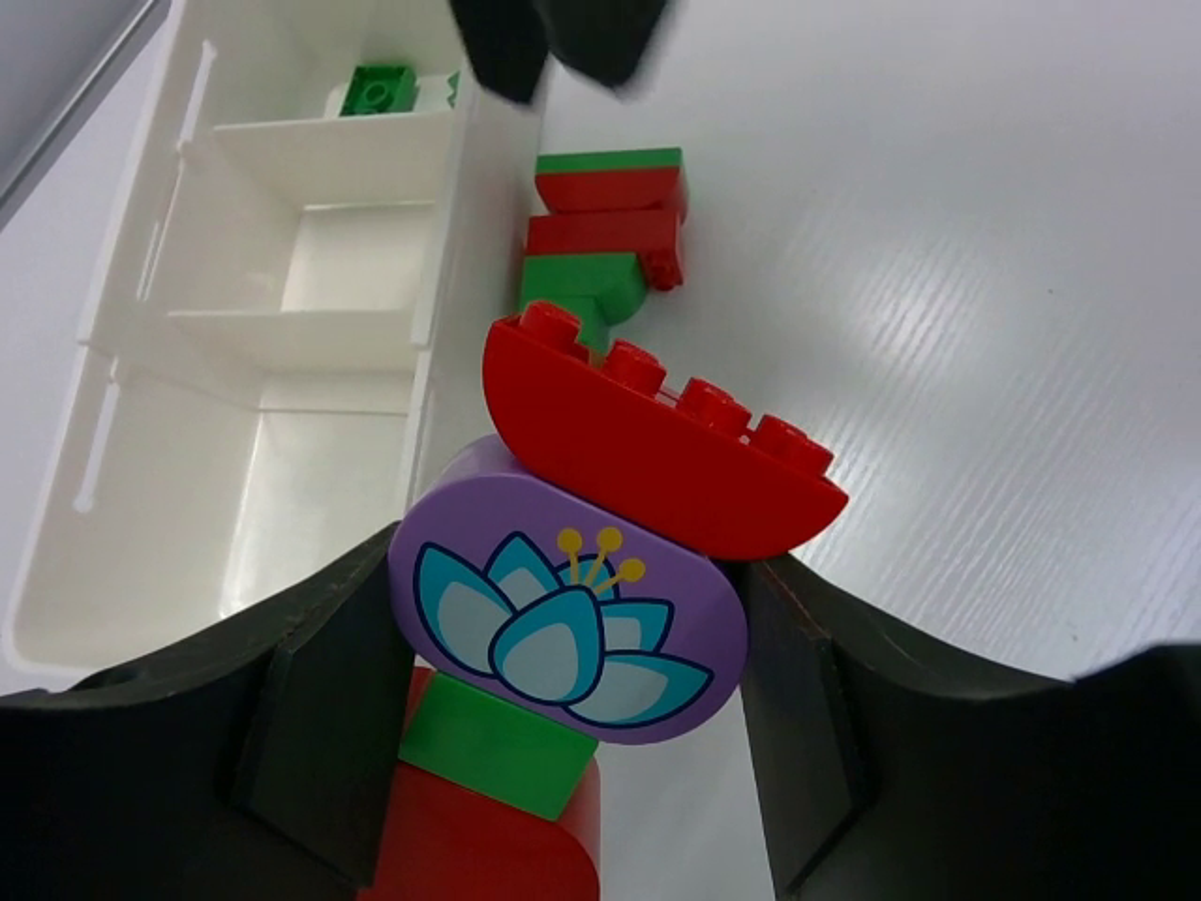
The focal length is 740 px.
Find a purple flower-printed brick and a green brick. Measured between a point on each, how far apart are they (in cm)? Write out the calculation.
Purple flower-printed brick: at (539, 599), depth ≈ 12.1 cm
Green brick: at (470, 736), depth ≈ 13.0 cm
Offset in the image plane ≈ 2.9 cm
Depth offset = 13.0 − 12.1 = 0.9 cm
Total distance = √(offset in the image plane² + depth offset²) = √(2.9² + 0.9²) = 3.0 cm
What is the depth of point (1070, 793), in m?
0.045
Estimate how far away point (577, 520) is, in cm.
11.7
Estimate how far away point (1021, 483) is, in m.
0.273
